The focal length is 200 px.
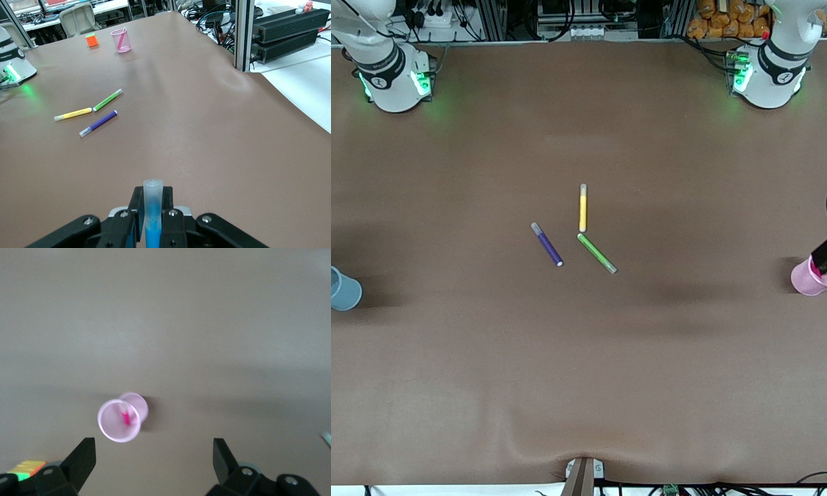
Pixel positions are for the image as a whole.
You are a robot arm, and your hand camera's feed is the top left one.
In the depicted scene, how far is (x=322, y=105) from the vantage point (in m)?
0.515

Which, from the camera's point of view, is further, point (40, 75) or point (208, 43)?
point (40, 75)

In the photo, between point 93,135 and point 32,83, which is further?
point 32,83

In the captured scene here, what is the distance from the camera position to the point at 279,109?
53.4 centimetres

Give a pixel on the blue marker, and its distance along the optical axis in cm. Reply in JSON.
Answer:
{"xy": [152, 209], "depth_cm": 14.6}

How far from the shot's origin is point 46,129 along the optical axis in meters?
0.662

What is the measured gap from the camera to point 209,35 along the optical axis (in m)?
1.058

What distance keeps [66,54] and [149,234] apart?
4.616 ft

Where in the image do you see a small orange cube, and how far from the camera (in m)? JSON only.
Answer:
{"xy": [92, 39], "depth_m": 1.277}

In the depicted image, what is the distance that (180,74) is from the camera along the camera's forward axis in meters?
0.780

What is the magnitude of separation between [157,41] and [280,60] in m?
0.668

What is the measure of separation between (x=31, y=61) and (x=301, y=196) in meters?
1.564

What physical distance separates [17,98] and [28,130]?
32.9 cm

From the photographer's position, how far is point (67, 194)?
1.463 ft

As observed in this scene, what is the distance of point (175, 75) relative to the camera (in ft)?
2.573

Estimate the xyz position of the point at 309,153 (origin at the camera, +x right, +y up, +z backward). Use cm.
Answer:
(29.9, -6.1, -41.5)

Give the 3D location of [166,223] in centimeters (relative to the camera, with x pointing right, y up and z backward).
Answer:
(0.0, -5.3, -10.8)

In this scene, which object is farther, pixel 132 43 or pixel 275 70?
pixel 132 43

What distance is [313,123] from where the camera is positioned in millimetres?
473

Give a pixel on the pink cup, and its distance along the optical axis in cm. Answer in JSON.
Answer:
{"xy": [121, 40], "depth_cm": 105.4}
